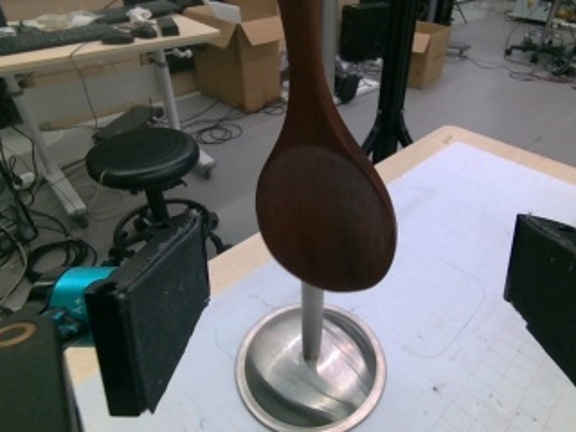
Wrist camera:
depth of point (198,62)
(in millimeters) 2585 millimeters.
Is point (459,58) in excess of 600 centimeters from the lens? No.
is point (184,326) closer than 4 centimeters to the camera No.
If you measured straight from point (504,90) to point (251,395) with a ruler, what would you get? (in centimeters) 311.6 centimeters.
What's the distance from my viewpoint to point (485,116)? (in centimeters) 243.0 centimeters.
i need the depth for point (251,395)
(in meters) 0.363 meters.
